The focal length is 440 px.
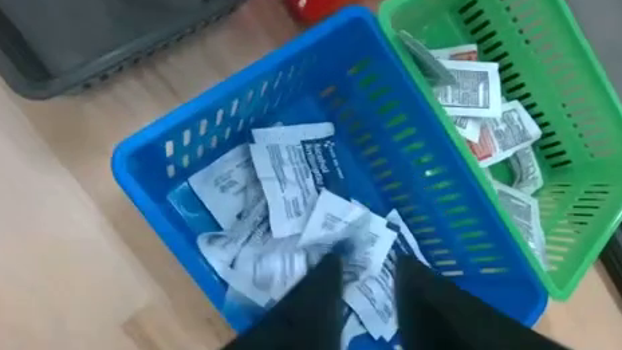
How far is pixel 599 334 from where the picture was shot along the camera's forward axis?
0.27m

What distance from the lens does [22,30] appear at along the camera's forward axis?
0.578ft

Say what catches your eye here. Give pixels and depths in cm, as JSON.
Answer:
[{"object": "blue bin", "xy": [434, 208], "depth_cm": 20.3}]

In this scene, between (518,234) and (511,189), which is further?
(511,189)

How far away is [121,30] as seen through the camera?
0.625 feet

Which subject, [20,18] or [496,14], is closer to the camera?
[20,18]

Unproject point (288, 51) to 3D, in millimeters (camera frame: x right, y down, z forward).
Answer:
(-8, -43, 156)

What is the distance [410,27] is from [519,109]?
8.6cm

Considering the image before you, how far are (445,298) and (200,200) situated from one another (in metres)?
0.13

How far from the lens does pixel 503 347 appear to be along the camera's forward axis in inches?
2.32

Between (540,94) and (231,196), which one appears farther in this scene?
(540,94)

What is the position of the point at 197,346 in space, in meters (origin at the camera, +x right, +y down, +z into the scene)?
(-0.048, 0.073, 0.182)

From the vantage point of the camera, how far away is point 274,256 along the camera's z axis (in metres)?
0.18

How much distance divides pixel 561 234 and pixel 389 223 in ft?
0.31

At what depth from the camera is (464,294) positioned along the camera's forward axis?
79mm

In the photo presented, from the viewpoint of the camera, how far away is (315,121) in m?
0.22

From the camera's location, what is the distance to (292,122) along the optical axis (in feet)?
0.69
